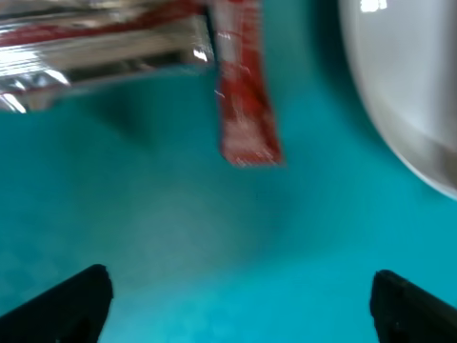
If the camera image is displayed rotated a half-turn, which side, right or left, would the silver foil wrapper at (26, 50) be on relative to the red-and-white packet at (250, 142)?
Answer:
right
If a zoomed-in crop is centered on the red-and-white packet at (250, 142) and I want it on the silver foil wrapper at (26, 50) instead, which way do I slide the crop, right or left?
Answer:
left
